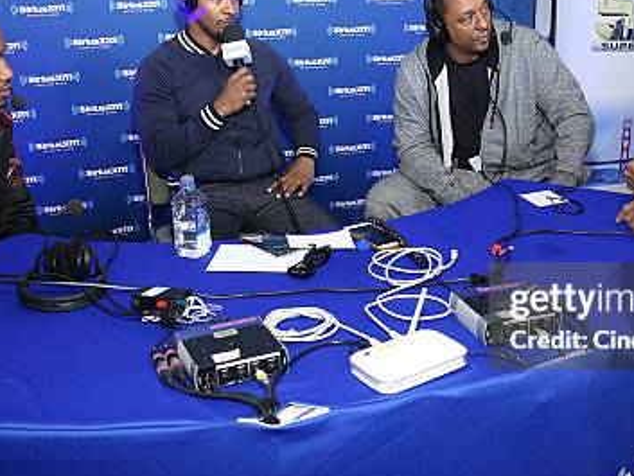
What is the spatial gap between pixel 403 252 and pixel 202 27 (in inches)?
69.6

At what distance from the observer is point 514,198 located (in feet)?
7.72

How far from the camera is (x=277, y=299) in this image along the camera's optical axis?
5.99 ft

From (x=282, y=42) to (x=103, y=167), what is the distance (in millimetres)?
1200

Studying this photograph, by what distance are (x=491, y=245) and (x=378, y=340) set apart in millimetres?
585

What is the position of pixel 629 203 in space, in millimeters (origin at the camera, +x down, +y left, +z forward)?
(-97, -904, 2122)

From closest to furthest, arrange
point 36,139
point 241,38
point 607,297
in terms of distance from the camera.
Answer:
point 607,297
point 241,38
point 36,139

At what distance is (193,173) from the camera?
132 inches

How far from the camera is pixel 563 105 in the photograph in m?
3.17

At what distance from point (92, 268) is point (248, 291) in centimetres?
42

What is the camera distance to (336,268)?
6.45 feet

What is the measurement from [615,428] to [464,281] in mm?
479

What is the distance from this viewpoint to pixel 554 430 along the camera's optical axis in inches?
60.3

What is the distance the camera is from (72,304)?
1812 mm

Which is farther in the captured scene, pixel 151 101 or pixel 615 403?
pixel 151 101

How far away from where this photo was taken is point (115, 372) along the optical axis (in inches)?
60.8

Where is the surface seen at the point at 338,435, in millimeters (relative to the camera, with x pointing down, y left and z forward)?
(356, -41, 1397)

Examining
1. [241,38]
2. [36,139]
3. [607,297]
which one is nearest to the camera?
[607,297]

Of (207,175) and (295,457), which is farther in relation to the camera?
(207,175)

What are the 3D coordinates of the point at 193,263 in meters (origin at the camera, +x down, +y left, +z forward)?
(0.06, 0.33, 2.06)

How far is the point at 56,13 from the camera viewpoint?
12.9 ft

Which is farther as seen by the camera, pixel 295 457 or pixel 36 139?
pixel 36 139

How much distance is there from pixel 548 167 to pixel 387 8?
1.61 meters
